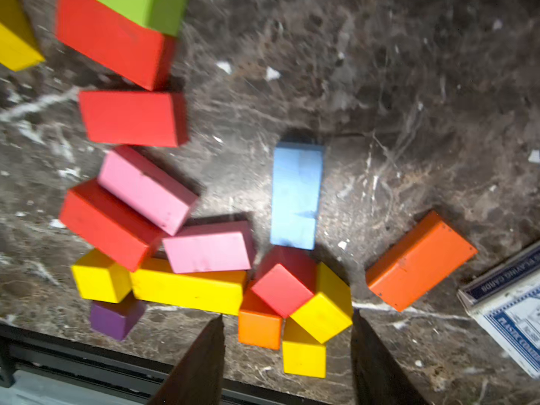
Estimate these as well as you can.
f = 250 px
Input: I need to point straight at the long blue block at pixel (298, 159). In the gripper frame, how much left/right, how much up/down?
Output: It's 0.007 m right and 0.036 m up in the gripper's frame.
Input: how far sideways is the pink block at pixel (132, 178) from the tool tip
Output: About 0.099 m left, I think.
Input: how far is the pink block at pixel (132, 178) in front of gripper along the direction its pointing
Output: Around 0.085 m to go.
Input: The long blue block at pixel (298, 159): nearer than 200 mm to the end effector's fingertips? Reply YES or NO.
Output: YES
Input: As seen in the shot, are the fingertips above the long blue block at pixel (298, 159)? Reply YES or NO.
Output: NO.
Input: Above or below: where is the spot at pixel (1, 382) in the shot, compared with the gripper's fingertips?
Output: In the shot, the spot at pixel (1, 382) is below the gripper's fingertips.
